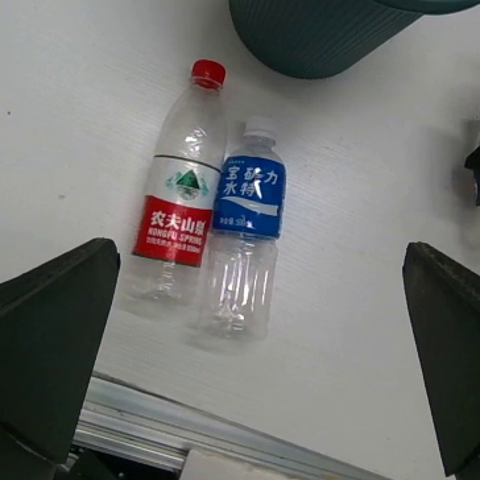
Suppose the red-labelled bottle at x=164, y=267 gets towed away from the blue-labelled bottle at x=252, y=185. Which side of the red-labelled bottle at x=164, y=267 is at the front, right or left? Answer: left
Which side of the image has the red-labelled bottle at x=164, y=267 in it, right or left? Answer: left
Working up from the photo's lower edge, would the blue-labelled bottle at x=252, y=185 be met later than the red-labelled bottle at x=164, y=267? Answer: yes
